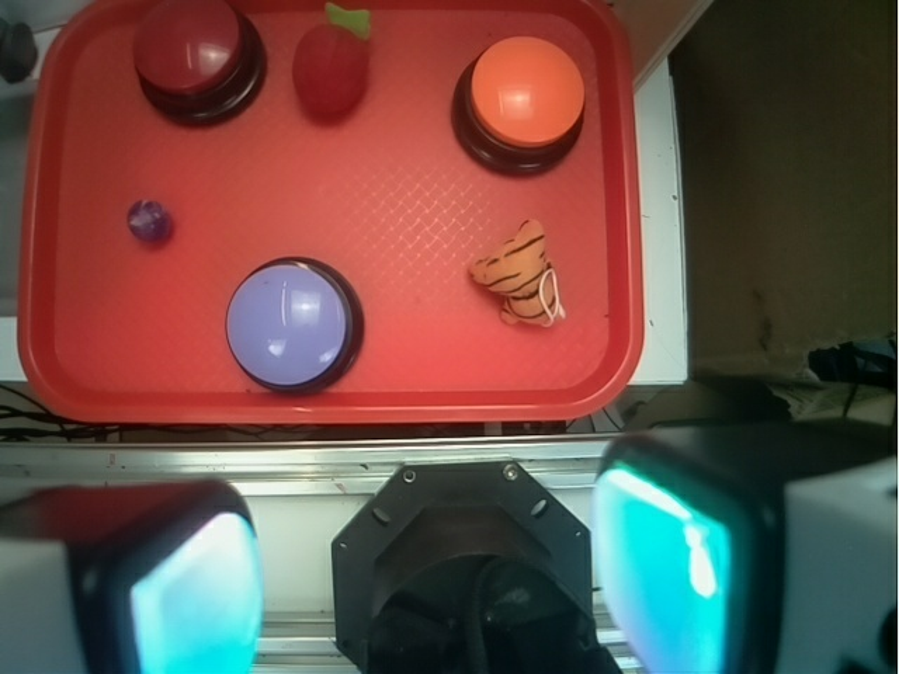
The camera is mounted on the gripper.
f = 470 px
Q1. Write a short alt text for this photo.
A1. A wrist camera's view of a red tray holding round push buttons and a few small toys.

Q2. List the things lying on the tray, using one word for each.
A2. Buttons, strawberry, ball, tiger

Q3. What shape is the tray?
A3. Rectangle with rounded corners

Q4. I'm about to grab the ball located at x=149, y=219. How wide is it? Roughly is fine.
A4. 3cm

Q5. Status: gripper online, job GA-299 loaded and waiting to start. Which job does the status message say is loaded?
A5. GA-299

